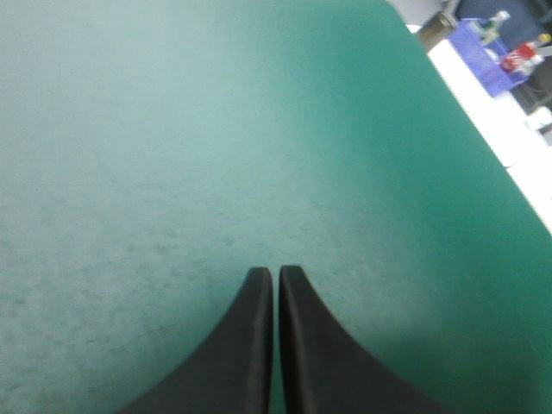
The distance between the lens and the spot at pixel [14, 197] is 288 mm.
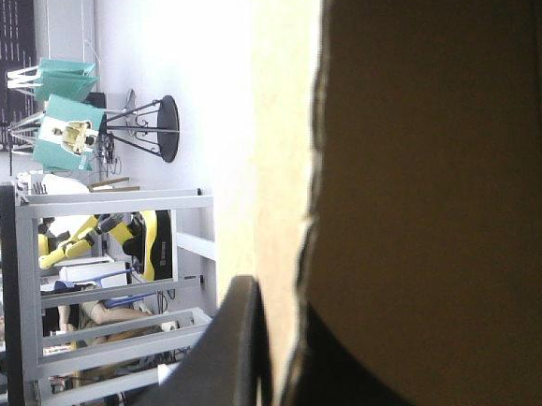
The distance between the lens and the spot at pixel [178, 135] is 2932 mm.
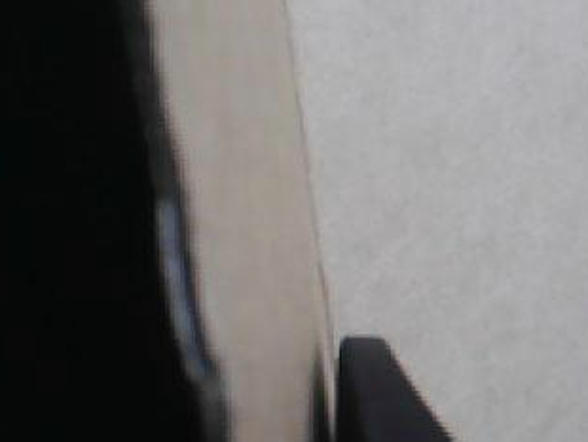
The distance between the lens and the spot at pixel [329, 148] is 157 mm.
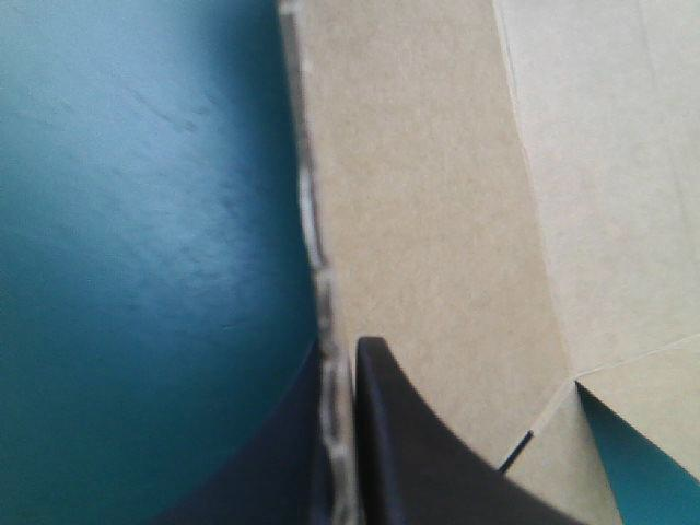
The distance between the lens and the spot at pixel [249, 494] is 64 mm.
